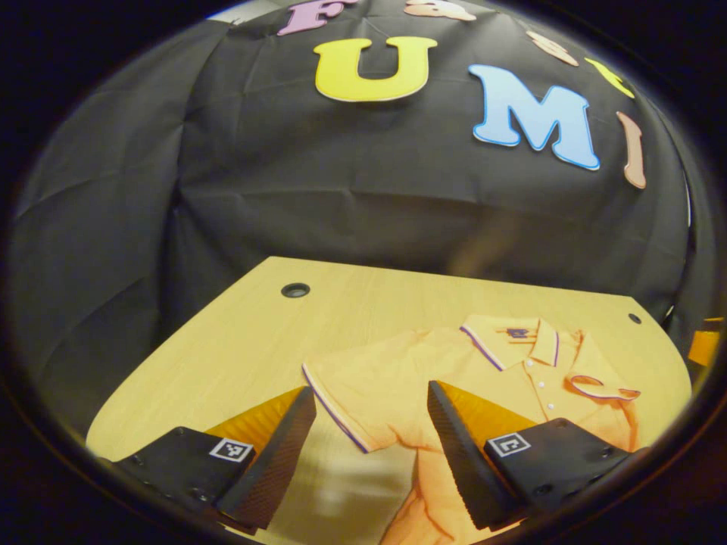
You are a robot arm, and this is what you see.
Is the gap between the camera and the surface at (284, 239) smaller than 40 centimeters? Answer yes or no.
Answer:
no
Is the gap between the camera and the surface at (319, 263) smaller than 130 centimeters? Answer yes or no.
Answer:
yes
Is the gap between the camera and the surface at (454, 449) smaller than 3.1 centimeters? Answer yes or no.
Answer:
no
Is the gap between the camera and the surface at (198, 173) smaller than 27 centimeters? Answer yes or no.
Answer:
no
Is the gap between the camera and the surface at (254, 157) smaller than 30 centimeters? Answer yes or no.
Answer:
no
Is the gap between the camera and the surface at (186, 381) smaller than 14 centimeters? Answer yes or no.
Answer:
no
